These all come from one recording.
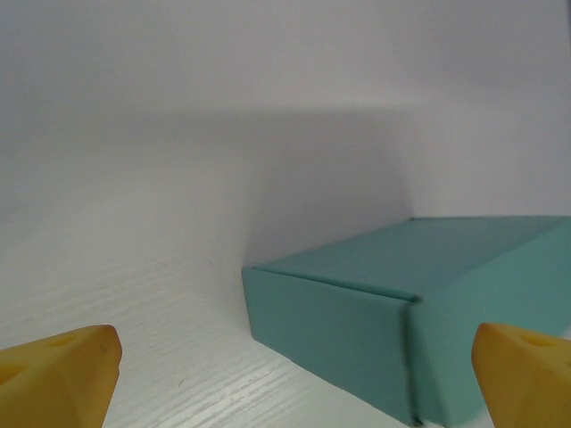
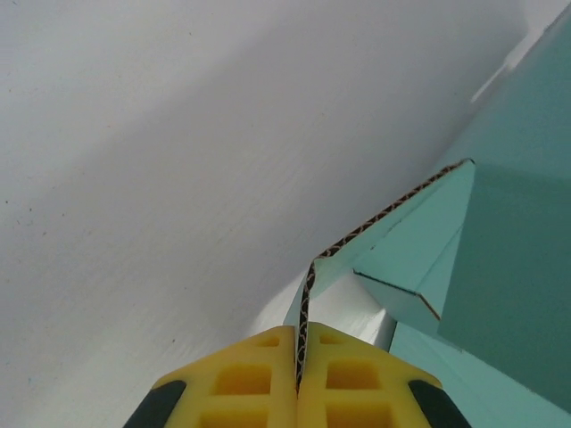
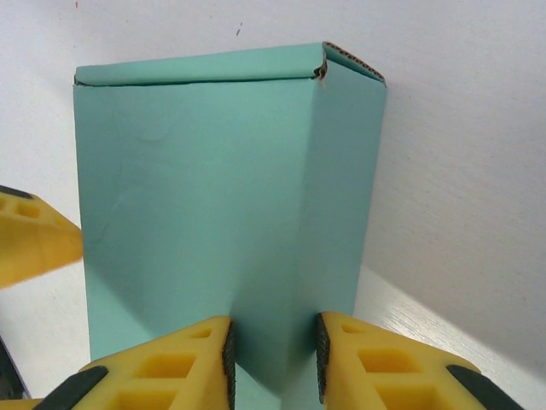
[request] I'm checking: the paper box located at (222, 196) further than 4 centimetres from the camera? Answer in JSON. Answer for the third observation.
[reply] {"value": true}
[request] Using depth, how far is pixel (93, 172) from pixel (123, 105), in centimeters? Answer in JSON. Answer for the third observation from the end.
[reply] {"value_cm": 3.3}
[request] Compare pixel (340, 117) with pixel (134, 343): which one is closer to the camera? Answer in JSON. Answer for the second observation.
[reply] {"value": "pixel (134, 343)"}
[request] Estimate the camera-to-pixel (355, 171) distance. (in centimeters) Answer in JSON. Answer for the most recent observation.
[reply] {"value_cm": 8.9}
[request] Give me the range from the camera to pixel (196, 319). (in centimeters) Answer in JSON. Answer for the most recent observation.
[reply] {"value_cm": 9.7}
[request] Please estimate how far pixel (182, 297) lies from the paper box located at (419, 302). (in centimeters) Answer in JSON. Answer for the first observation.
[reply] {"value_cm": 11.2}
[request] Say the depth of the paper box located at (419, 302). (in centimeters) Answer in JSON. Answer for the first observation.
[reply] {"value_cm": 10.3}
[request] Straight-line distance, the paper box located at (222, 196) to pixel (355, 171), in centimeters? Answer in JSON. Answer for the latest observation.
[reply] {"value_cm": 3.6}
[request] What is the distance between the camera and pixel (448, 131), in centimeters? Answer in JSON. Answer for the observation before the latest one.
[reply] {"value_cm": 21.9}
